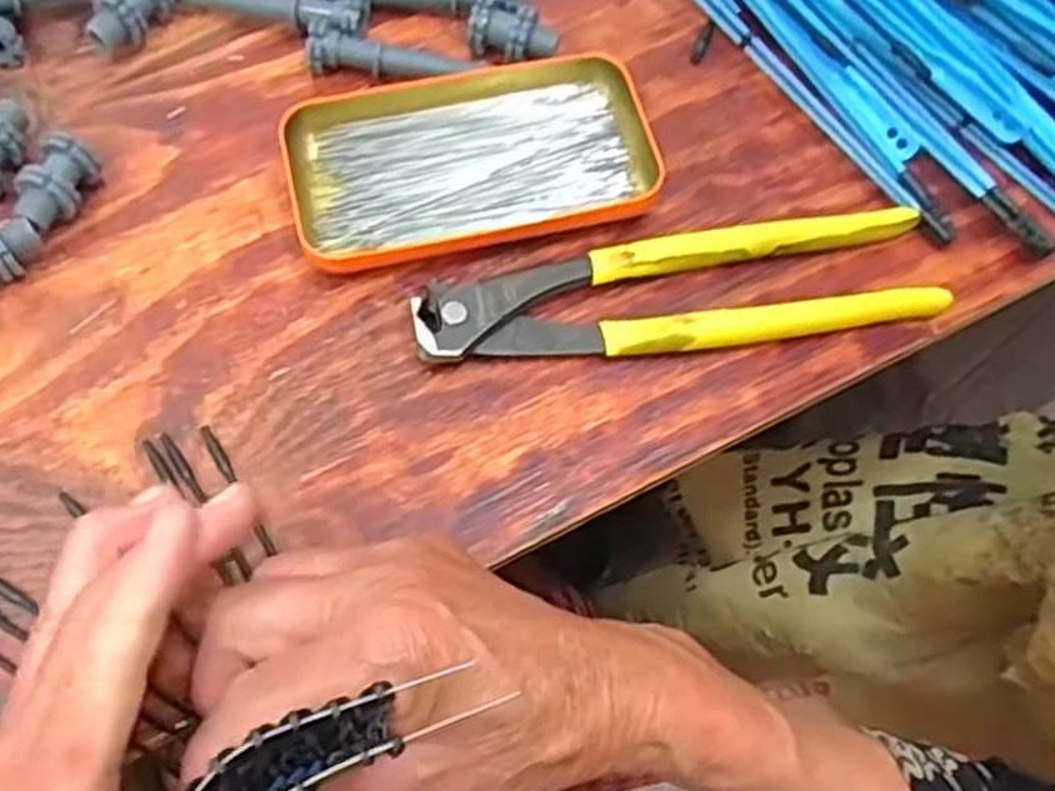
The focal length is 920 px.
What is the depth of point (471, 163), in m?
0.36
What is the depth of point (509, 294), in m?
0.34
